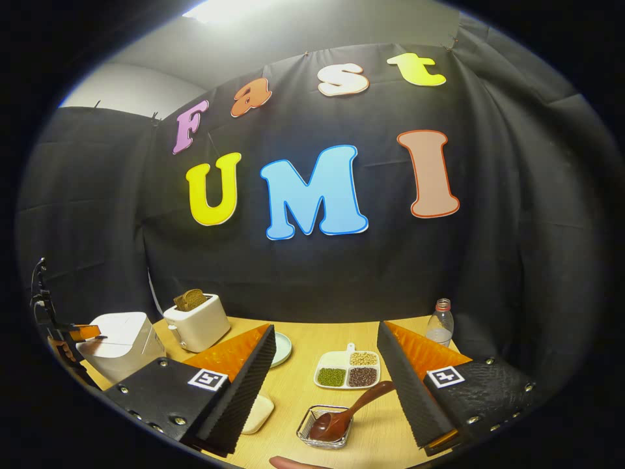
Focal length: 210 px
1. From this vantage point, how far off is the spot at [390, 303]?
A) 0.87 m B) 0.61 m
B
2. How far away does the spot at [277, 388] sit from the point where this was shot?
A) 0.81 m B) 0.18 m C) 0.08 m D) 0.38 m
D
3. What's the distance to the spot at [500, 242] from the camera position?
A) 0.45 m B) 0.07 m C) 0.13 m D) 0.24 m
A
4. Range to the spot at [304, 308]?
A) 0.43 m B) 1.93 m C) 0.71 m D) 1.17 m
C
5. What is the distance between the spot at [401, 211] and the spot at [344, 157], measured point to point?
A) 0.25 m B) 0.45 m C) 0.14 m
A
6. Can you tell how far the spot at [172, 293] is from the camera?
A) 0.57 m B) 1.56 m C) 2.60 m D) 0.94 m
D
